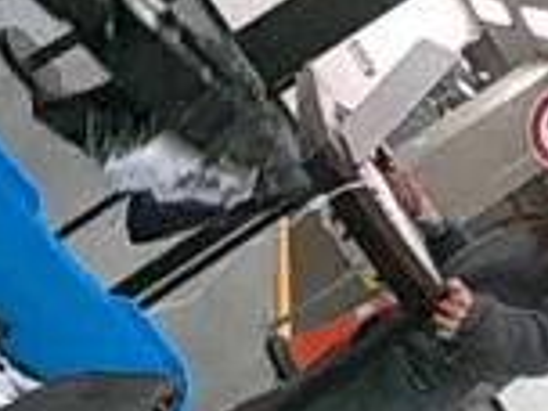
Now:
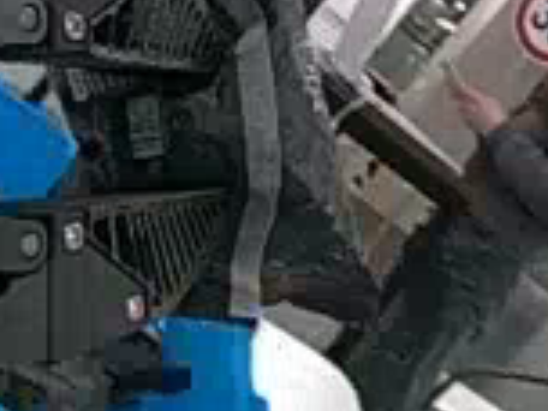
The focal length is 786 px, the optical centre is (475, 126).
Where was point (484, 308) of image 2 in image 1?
out of view
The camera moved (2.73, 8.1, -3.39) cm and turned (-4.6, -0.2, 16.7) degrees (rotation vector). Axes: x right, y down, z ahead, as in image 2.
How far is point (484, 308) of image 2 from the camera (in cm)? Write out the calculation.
In image 1: out of view, so can't triangulate
Depth ≈ 149.9 cm
